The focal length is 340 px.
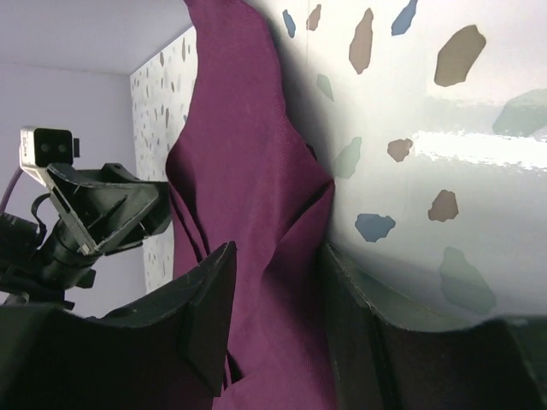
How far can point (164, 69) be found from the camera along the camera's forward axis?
15.10 inches

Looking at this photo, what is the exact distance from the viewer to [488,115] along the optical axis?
0.282ft

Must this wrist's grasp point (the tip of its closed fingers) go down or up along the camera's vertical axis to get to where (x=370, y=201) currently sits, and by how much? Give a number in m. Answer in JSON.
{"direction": "up", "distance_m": 0.021}

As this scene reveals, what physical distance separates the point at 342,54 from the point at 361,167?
4.5 cm

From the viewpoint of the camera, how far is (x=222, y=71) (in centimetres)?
21.7

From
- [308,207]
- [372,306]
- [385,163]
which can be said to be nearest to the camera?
[372,306]

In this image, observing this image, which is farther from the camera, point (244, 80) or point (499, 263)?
point (244, 80)

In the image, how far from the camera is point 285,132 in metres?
0.143

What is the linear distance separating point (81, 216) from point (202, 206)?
0.411 ft

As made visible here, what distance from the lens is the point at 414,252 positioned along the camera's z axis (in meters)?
0.109

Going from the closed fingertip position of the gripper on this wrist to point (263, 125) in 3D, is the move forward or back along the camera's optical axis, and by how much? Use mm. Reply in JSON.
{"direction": "forward", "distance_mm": 25}

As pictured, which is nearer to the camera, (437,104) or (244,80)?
(437,104)

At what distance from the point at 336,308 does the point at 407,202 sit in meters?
0.042

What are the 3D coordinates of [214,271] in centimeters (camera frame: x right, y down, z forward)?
(-2.1, 1.9, 10.6)

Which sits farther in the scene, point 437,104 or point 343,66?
point 343,66

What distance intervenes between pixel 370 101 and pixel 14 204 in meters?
0.709

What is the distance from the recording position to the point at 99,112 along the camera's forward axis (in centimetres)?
63.6

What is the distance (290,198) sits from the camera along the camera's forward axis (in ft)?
0.470

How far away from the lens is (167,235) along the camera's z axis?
45.5 cm

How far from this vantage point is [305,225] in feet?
0.449

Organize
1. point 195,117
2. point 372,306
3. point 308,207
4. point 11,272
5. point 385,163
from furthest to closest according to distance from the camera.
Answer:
point 11,272
point 195,117
point 308,207
point 385,163
point 372,306

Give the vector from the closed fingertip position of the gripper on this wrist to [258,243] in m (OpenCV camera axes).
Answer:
(-0.011, 0.000, 0.035)

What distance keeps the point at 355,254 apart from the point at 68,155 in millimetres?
357

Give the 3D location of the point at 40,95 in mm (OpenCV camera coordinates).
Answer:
(-424, -204, 587)

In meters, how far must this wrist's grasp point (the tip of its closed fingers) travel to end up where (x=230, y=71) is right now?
0.123

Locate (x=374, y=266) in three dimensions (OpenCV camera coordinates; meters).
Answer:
(0.035, 0.021, 0.125)
